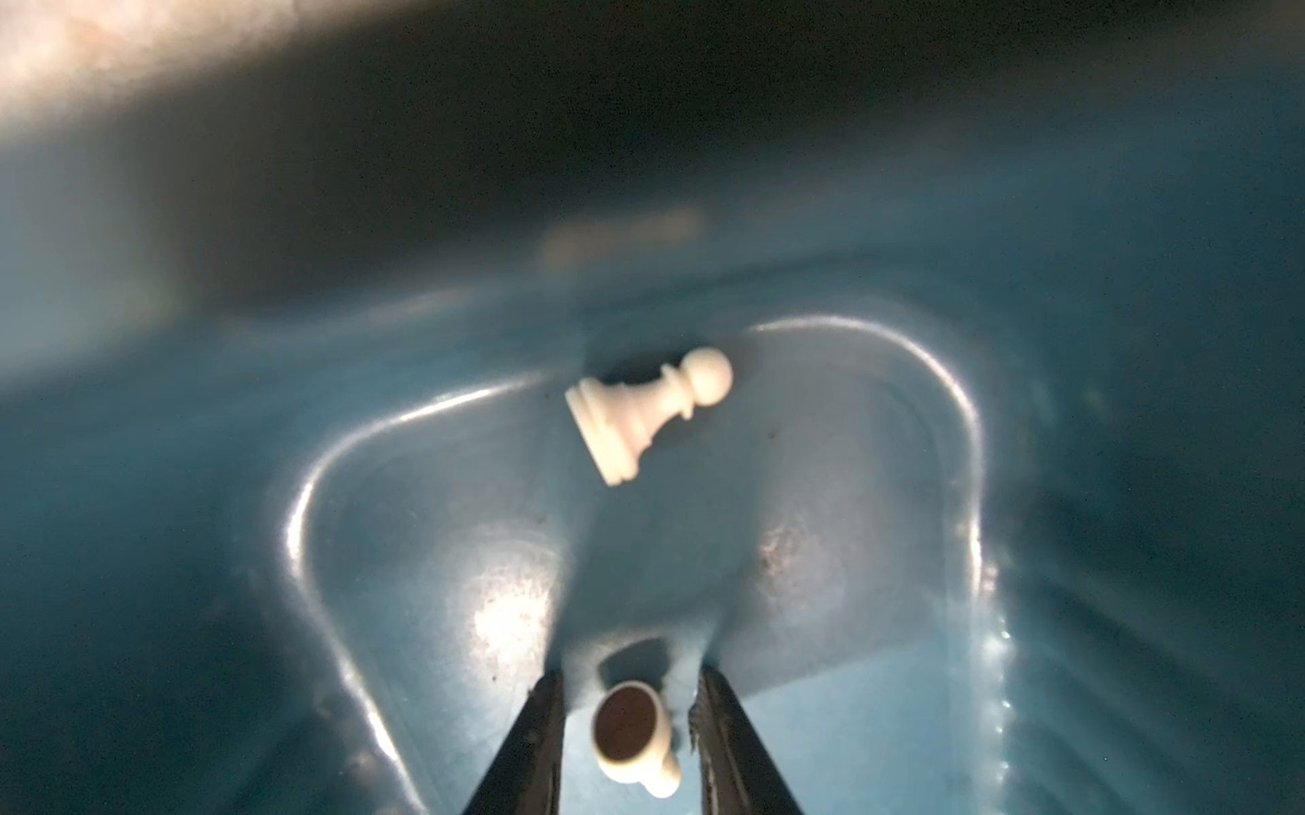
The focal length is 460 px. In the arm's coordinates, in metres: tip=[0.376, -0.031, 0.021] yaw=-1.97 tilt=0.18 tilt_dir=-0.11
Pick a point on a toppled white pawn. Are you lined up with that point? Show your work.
Toppled white pawn: pixel (633, 735)
Spot straight below the gripper: (624, 690)
Offset right in the picture ≈ 0.003 m
Offset up in the picture ≈ -0.006 m
Picture right, in the arm's axes = (cos(yaw), sin(yaw)) = (cos(-1.97), sin(-1.97)) = (-0.389, -0.921)
Picture up, in the arm's axes = (-sin(yaw), cos(yaw)) = (0.921, -0.389)
Move = offset right × picture right + offset up × picture up = 0.003 × (-0.389, -0.921) + (-0.006) × (0.921, -0.389) = (-0.007, 0.000) m
New position = tip + move = (0.376, -0.031) + (-0.007, 0.000) = (0.369, -0.031) m
Length of the move = √((-0.007)² + 0.000²) = 0.007 m
Lined up (within 0.02 m)? 0.007 < 0.02, so yes
